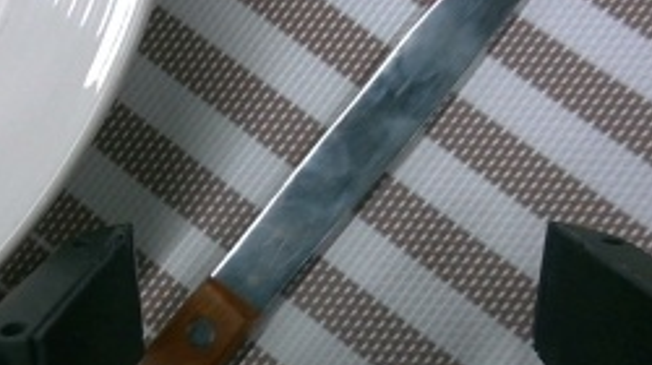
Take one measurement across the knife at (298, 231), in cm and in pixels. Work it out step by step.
Real size ≈ 1.4 cm
Edge pixels: (270, 207), (319, 249)
Size in pixels = √((319 - 270)² + (249 - 207)²) = 65 px
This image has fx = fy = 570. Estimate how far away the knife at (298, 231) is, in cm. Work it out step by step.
Distance = focal length × real size / size in pixels = 570 × 1.4 / 65 = 12.3 cm
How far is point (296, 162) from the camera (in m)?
0.12
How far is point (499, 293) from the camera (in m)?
0.12
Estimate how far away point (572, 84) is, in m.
0.12
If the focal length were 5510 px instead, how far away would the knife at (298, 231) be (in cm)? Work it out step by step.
Distance = focal length × real size / size in pixels = 5510 × 1.4 / 65 = 118.7 cm
